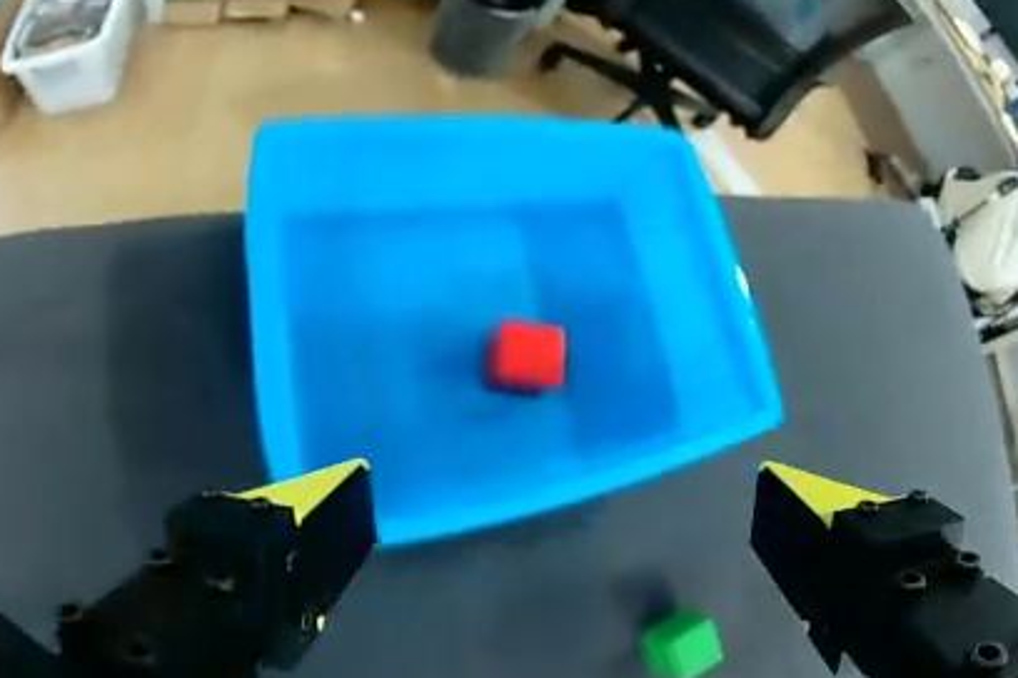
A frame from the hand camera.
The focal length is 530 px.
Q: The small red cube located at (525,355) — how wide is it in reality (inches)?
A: 1.5 inches
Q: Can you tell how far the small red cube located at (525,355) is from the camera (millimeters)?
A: 240 millimeters
